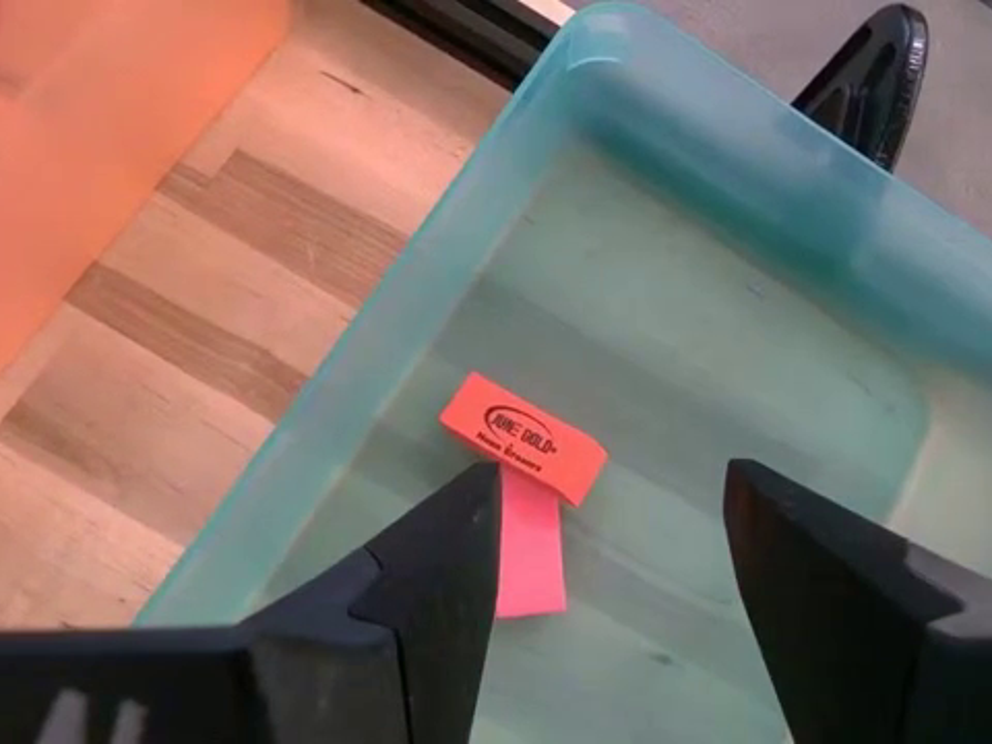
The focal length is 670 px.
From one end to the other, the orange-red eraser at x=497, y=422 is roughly 5.0 cm.
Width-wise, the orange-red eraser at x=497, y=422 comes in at 1.9 cm.
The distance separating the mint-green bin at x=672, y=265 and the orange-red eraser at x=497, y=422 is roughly 8.5 cm.
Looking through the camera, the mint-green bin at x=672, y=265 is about 23.7 cm away.
